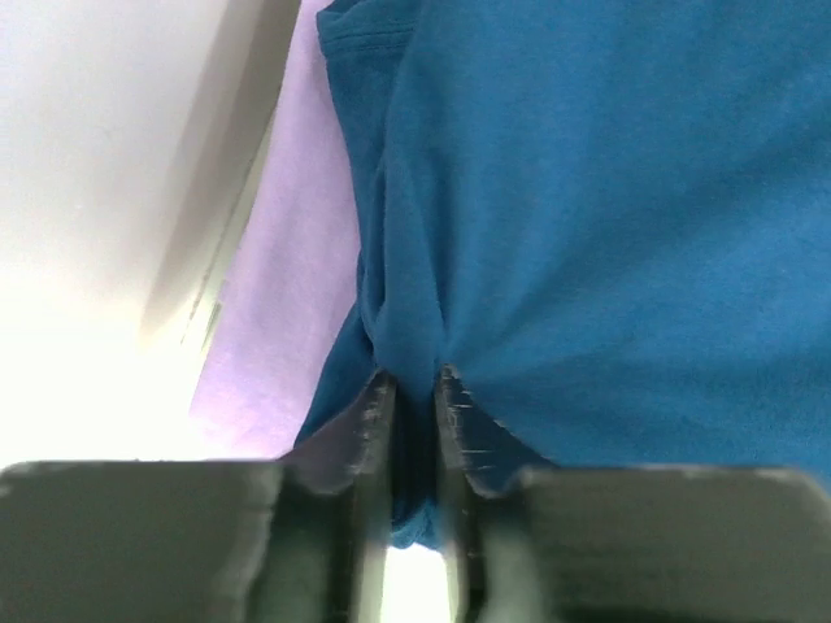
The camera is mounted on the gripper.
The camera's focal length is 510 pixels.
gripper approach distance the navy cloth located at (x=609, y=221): 44 millimeters
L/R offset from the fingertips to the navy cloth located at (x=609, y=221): Right: 62 millimeters
